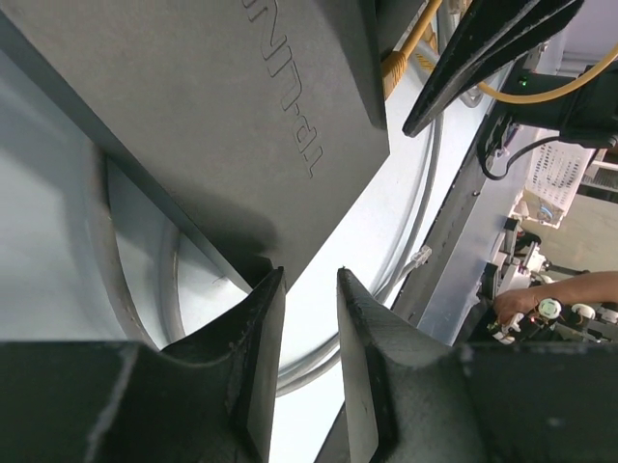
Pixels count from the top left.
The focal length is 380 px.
Operator: In this image, how far are the gripper's fingertips from the switch at pixel 213,107?
Robot: The fingertips are 7.4 cm from the switch at pixel 213,107.
